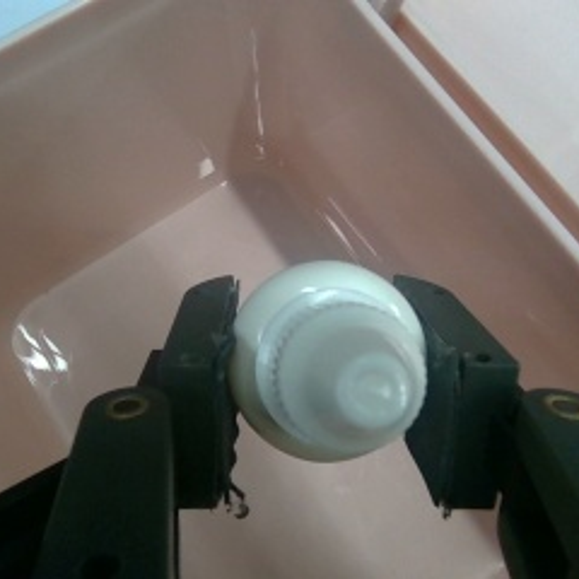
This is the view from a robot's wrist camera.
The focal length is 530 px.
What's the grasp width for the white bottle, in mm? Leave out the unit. 29
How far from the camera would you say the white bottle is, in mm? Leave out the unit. 74
